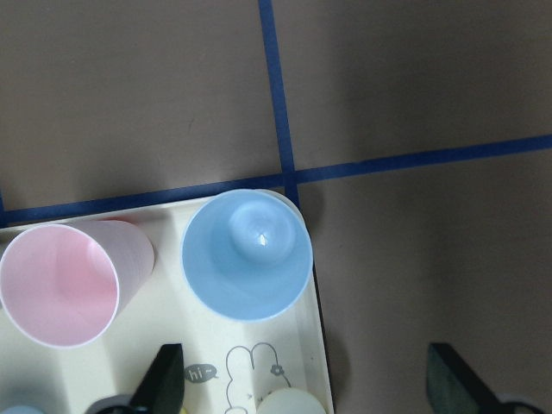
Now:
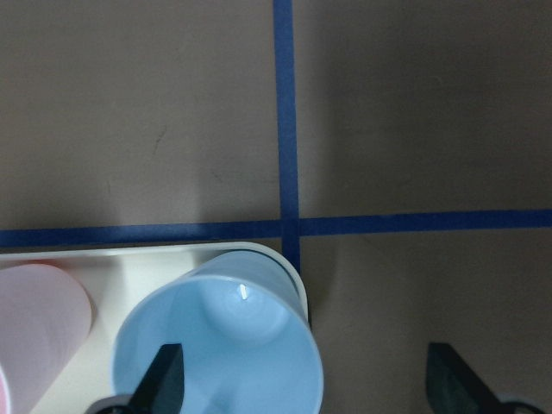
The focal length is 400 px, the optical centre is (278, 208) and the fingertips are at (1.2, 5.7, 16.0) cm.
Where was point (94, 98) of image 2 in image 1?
[142, 100]
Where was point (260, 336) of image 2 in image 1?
[277, 257]
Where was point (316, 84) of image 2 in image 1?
[296, 73]
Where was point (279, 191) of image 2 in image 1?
[279, 152]
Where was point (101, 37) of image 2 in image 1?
[143, 56]
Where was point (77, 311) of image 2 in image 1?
[144, 251]
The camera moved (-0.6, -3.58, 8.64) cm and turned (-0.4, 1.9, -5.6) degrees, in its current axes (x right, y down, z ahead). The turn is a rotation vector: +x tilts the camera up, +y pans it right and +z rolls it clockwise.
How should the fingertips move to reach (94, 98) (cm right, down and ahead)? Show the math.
In image 1: (142, 100)
Lens distortion: small
With the camera's turn undone = (142, 100) rotated by (0.4, -1.9, 5.6) degrees = (138, 82)
Disparity in x = 138 − 94 = 44 px
Pixels from centre = 138 − 278 = -140 px
Depth = (focal length × move right − pixels from centre × move ahead) ÷ disparity = (400 × (-0.6) − (-140) × 8.64) ÷ 44 = (-240 − (-1209.6)) ÷ 44 = 969.6 ÷ 44 = 22.0 cm
Right of the camera = (x − centre x) × depth ÷ focal length = (94 − 278) × 22.0 ÷ 400 = -10.1 cm
Down from the camera = (y − centre y) × depth ÷ focal length = (98 − 208) × 22.0 ÷ 400 = -6.0 cm
From the fingertips = (right, down, depth) − fingertips = (-10.1, -6.0, 22.0) − (1.2, 5.7, 16.0) = (-11.3, -11.7, 6.0) cm
Is that point where the fingertips would close? no
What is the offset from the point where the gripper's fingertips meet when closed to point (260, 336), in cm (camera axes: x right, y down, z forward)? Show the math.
In image 1: (277, 257)
Lens distortion: small
With the camera's turn undone = (277, 257) rotated by (0.4, -1.9, 5.6) degrees = (259, 253)
Disparity in y = 253 − 336 = -83 px
Pixels from centre = 253 − 208 = 45 px
Depth = (focal length × move down − pixels from centre × move ahead) ÷ disparity = (400 × (-3.58) − 45 × 8.64) ÷ (-83) = (-1432 − 388.8) ÷ (-83) = -1820.8 ÷ (-83) = 21.9 cm
Right of the camera = (x − centre x) × depth ÷ focal length = (260 − 278) × 21.9 ÷ 400 = -1.0 cm
Down from the camera = (y − centre y) × depth ÷ focal length = (336 − 208) × 21.9 ÷ 400 = 7.0 cm
From the fingertips = (right, down, depth) − fingertips = (-1.0, 7.0, 21.9) − (1.2, 5.7, 16.0) = (-2.2, 1.3, 5.9) cm
Is that point where the fingertips would close? no
